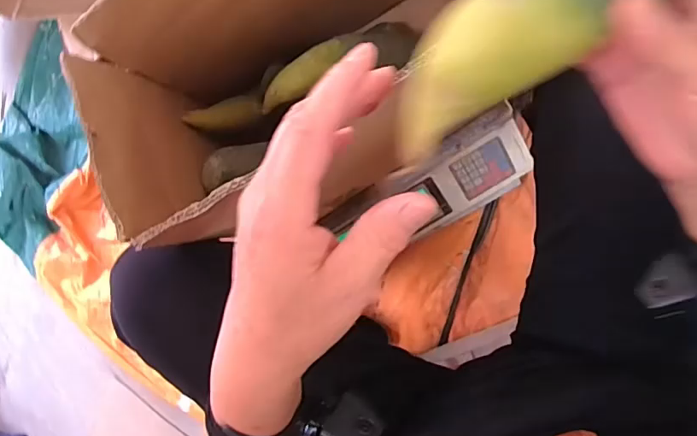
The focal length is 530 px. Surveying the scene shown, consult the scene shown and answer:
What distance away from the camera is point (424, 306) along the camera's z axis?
77.2 cm

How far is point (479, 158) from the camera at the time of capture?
2.268ft

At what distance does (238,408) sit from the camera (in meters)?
0.25

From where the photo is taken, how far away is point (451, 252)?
2.486 feet

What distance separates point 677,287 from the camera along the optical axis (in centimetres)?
23.1

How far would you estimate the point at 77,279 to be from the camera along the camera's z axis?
93.8 centimetres

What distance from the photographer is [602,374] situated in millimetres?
367

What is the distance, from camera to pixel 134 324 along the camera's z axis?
0.42 metres
